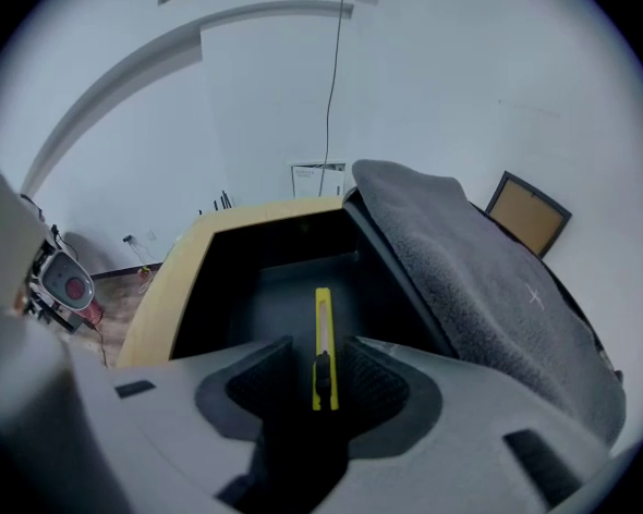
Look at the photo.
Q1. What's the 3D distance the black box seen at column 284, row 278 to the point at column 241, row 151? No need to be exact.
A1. 83 cm

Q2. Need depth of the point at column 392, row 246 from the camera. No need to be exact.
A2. 8 cm

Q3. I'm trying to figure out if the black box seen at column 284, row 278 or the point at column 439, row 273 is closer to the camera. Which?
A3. The point at column 439, row 273

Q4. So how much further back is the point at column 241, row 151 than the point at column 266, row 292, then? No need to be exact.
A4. 53 cm

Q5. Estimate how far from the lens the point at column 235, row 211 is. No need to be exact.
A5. 29 cm

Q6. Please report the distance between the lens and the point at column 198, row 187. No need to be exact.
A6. 80 cm

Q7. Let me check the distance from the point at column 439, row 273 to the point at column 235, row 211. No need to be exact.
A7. 32 cm

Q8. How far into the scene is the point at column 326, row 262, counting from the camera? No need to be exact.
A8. 17 cm

